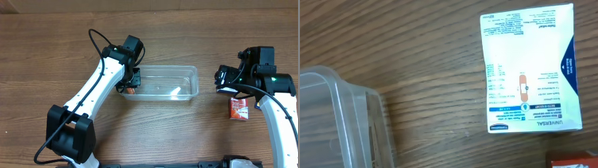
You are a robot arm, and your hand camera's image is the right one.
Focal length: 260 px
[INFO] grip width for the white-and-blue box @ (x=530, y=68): 7.6 cm
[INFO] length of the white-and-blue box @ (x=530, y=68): 10.8 cm
